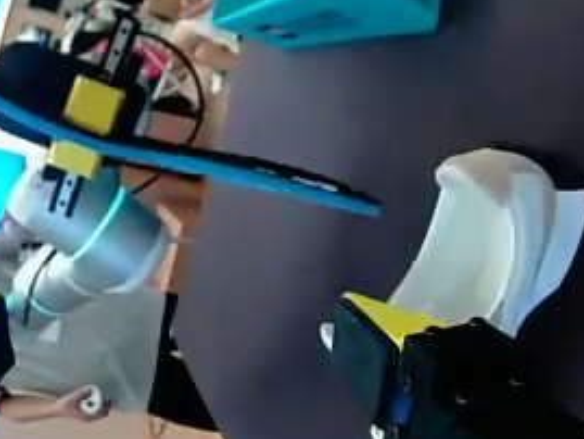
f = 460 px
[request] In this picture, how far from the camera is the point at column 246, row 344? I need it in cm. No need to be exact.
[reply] 72 centimeters
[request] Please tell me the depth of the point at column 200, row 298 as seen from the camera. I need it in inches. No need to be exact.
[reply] 36 inches
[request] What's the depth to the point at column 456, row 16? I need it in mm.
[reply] 413 millimeters
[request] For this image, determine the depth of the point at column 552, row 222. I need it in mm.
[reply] 274 millimeters
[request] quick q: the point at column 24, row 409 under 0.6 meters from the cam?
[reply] no
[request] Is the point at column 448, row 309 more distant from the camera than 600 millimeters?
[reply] no
